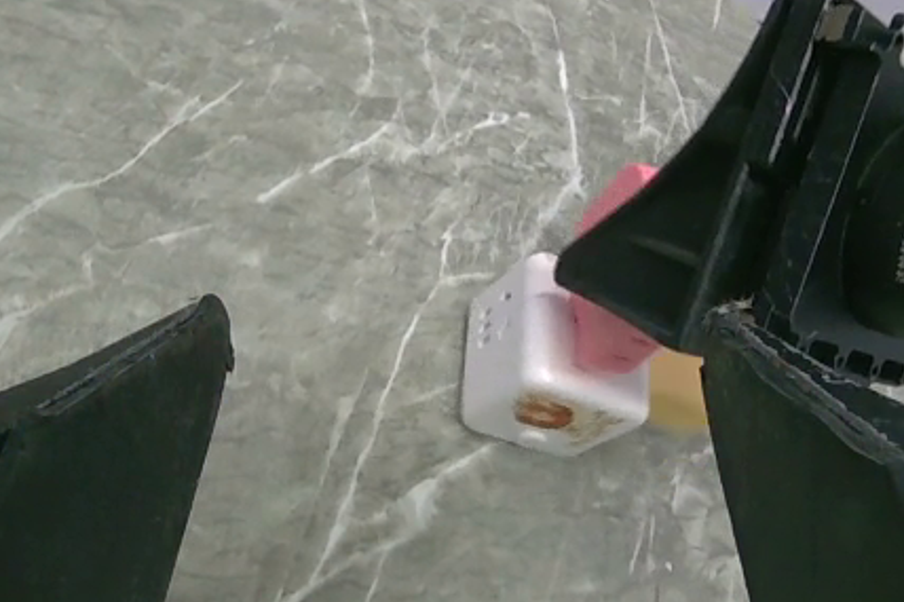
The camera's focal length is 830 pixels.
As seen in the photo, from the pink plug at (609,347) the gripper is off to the left.
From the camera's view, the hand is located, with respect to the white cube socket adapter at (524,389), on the left.
